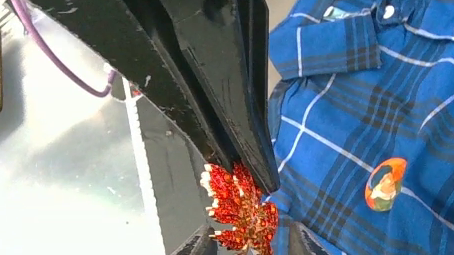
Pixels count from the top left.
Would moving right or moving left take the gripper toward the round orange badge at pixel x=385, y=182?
right

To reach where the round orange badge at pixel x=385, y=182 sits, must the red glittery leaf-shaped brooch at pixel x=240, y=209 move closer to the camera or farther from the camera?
farther

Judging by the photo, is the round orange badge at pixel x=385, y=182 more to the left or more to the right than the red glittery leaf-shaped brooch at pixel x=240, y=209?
right

